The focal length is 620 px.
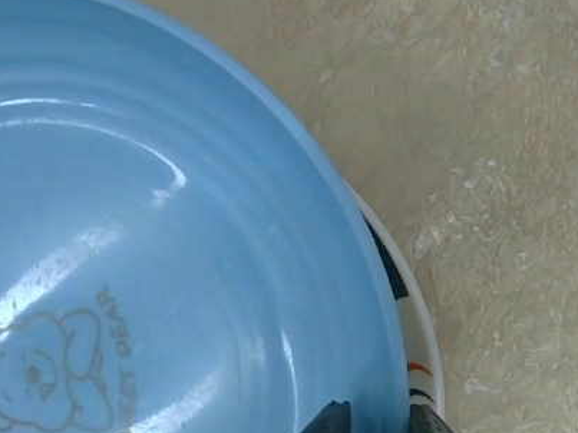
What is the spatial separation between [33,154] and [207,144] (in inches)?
1.84

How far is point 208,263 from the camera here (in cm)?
16.5

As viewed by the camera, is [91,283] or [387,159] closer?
[91,283]

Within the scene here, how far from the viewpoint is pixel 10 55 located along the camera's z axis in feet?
0.56

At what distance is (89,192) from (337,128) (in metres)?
0.09

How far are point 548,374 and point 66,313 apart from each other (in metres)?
0.16

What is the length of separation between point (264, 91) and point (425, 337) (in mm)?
85

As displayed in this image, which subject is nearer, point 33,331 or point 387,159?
point 33,331

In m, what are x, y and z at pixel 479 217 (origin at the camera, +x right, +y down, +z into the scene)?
(0.070, 0.000, 0.220)

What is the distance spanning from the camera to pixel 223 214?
6.42 inches

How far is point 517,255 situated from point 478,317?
0.087 ft

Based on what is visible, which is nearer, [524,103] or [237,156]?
[237,156]

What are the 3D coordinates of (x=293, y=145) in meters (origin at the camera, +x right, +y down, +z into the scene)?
(0.002, -0.016, 0.150)

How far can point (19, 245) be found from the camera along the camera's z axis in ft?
0.58

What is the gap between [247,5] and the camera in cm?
23.8

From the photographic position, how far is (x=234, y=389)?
0.538 ft

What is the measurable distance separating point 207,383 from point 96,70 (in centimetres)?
8.3

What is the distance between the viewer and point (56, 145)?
17.2 centimetres

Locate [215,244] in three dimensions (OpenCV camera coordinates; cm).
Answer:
(-1.8, 0.7, 16.4)

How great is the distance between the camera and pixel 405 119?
0.23m

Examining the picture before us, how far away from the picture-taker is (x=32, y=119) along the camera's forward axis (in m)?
0.17
